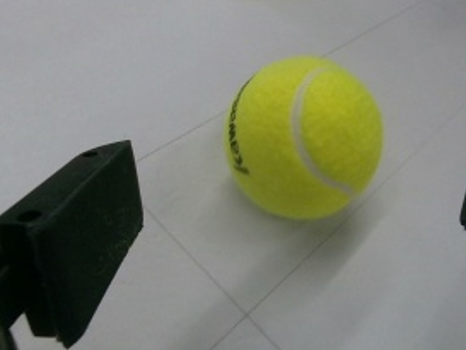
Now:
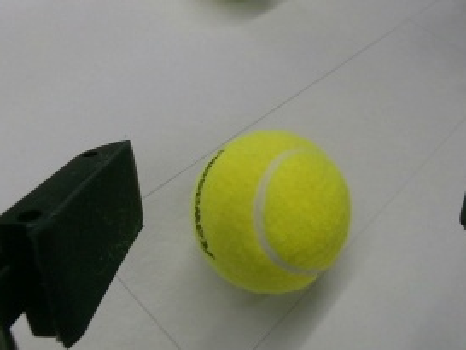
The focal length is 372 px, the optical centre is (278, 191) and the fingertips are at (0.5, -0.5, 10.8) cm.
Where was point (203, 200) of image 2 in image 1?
[240, 114]
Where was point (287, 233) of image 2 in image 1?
[324, 138]
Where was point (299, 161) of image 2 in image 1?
[334, 75]
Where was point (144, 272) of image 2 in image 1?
[173, 206]
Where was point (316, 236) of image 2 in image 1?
[352, 145]
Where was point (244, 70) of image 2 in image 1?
[269, 37]
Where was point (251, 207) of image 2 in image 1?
[289, 113]
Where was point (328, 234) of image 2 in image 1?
[363, 147]
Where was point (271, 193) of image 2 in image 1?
[308, 100]
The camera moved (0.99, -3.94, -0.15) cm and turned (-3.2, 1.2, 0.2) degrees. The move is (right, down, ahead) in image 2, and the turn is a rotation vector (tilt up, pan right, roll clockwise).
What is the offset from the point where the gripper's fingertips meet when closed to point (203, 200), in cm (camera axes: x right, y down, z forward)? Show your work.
Same point in image 1: (240, 114)
Lens distortion: small
With the camera's turn undone = (240, 114) rotated by (3.2, -1.2, -0.2) degrees = (231, 92)
Disparity in y = 92 - 200 = -108 px
Pixels from centre = 92 - 191 = -99 px
Depth = (focal length * move down - pixels from centre * move ahead) / disparity = (372 * (-3.94) - (-99) * (-0.15)) / (-108) = (-1465.68 - 14.85) / (-108) = -1480.53 / (-108) = 13.7 cm
Right of the camera = (x - centre x) * depth / focal length = (203 - 278) * 13.7 / 372 = -2.8 cm
Down from the camera = (y - centre y) * depth / focal length = (200 - 191) * 13.7 / 372 = 0.3 cm
From the fingertips = (right, down, depth) - fingertips = (-2.8, 0.3, 13.7) - (0.5, -0.5, 10.8) = (-3.3, 0.8, 2.9) cm
Between the fingers? no
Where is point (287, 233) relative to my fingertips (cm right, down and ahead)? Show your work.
Same point in image 1: (324, 138)
Lens distortion: small
With the camera's turn undone = (324, 138) rotated by (3.2, -1.2, -0.2) degrees = (316, 117)
Disparity in y = 117 - 233 = -116 px
Pixels from centre = 117 - 191 = -74 px
Depth = (focal length * move down - pixels from centre * move ahead) / disparity = (372 * (-3.94) - (-74) * (-0.15)) / (-116) = (-1465.68 - 11.1) / (-116) = -1476.78 / (-116) = 12.7 cm
Right of the camera = (x - centre x) * depth / focal length = (287 - 278) * 12.7 / 372 = 0.3 cm
Down from the camera = (y - centre y) * depth / focal length = (233 - 191) * 12.7 / 372 = 1.4 cm
From the fingertips = (right, down, depth) - fingertips = (0.3, 1.4, 12.7) - (0.5, -0.5, 10.8) = (-0.2, 1.9, 1.9) cm
Between the fingers? no
